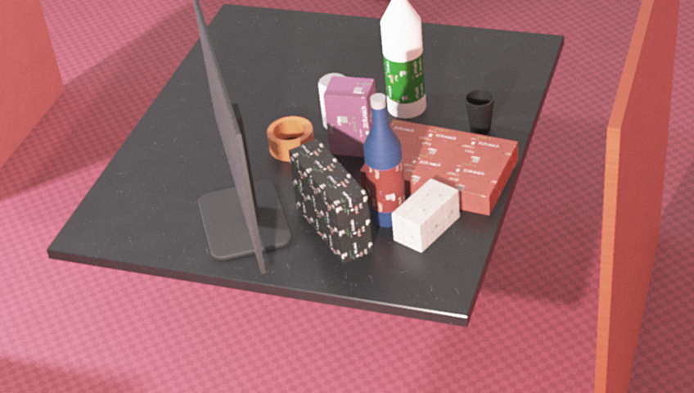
Estimate the distance that separates the spot at x=488, y=185 and the cup at x=479, y=110. Use metres. Leave out the unit.
0.23
Is the box at x=425, y=214 in excess of 2 m from the lens?
yes
How far away does the cup at x=479, y=110 sit from the point where this was shot in metres? Leave out the unit.
2.82
Please tell me the depth of the spot at x=36, y=128 as seen from the camera. Use metres. Leave out the unit.
4.12
What is the direct line distance between the box at x=425, y=214 and the spot at x=335, y=51 in metres? Leave out the unit.
0.76
